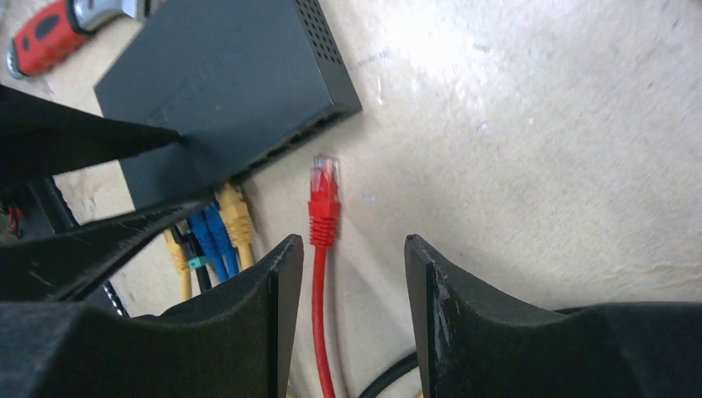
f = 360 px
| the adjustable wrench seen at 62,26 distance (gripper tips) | 11.3 in. |
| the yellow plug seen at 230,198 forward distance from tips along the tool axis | 2.0 in. |
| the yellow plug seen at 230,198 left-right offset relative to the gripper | 2.6 in to the left. |
